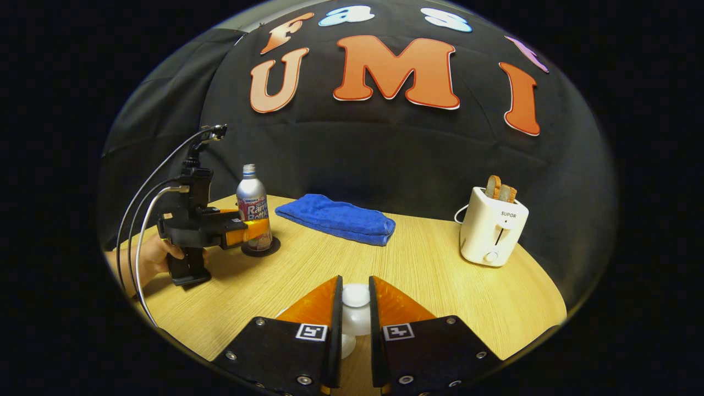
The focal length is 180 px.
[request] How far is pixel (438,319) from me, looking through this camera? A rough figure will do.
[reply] From where the picture was taken, pixel (438,319) is about 0.07 m away.
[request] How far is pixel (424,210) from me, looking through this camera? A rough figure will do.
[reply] From where the picture was taken, pixel (424,210) is about 0.55 m away.
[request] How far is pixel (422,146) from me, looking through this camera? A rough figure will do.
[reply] From where the picture was taken, pixel (422,146) is about 0.46 m away.
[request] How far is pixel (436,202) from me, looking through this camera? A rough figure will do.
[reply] From where the picture was taken, pixel (436,202) is about 0.53 m away.
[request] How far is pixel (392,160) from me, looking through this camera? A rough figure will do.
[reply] From where the picture was taken, pixel (392,160) is about 0.51 m away.
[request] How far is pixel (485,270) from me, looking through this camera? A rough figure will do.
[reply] From where the picture was taken, pixel (485,270) is about 0.28 m away.
